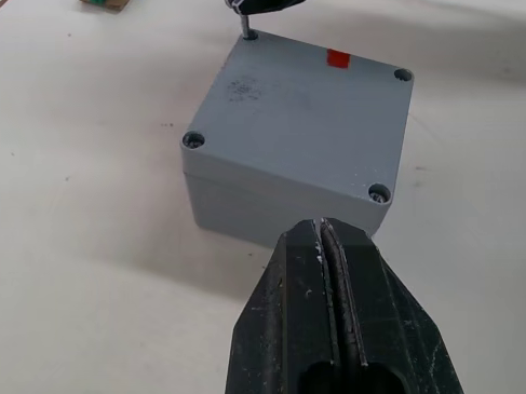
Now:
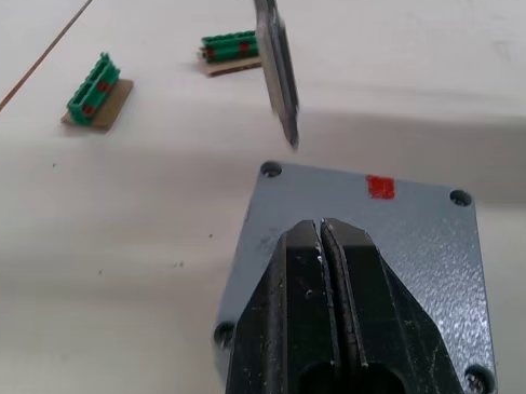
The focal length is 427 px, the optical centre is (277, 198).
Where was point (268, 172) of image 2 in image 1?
[248, 38]
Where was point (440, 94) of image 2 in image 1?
[430, 19]
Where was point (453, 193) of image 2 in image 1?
[397, 72]
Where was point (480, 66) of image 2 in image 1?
[475, 0]
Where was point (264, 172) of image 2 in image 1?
[242, 36]
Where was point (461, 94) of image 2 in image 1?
[450, 22]
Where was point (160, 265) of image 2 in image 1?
[153, 124]
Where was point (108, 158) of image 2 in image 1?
[117, 35]
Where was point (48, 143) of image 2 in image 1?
[65, 16]
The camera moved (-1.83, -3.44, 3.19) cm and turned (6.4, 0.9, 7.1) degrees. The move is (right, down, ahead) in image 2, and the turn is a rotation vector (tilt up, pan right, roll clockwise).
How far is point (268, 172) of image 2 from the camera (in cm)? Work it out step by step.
In image 1: (248, 38)
Lens distortion: small
Without the rotation = (248, 38) rotated by (-6.4, -0.9, -7.1) degrees = (226, 95)
Parallax in y = 95 - 172 = -77 px
Pixels from centre = 95 - 198 = -103 px
Depth = (focal length · move down - pixels from centre · move ahead) / parallax = (427 · (-3.44) - (-103) · 3.19) / (-77) = (-1468.88 - (-328.57)) / (-77) = -1140.31 / (-77) = 14.8 cm
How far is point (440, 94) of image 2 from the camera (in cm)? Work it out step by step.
In image 1: (430, 19)
Lens distortion: small
Without the rotation = (430, 19) rotated by (-6.4, -0.9, -7.1) degrees = (397, 57)
Parallax in x = 397 - 440 = -43 px
Pixels from centre = 397 - 277 = 120 px
Depth = (focal length · move right - pixels from centre · move ahead) / parallax = (427 · (-1.83) - 120 · 3.19) / (-43) = (-781.41 - 382.8) / (-43) = -1164.21 / (-43) = 27.1 cm
